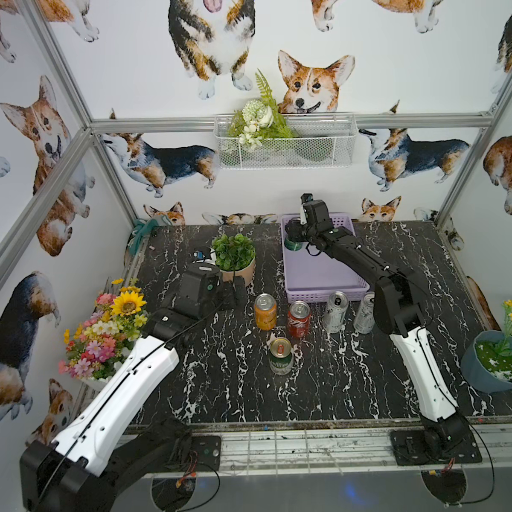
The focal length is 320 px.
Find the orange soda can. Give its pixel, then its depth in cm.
(266, 306), 89.3 cm
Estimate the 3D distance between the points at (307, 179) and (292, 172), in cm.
6.1
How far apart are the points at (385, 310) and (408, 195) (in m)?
0.69
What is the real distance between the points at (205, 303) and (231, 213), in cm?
69.9
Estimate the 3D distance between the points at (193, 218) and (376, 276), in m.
0.81
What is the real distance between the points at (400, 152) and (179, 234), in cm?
84.5
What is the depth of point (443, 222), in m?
1.25
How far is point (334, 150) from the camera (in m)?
0.89
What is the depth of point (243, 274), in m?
0.97
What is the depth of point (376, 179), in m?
1.13
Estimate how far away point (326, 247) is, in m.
0.83
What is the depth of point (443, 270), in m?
1.10
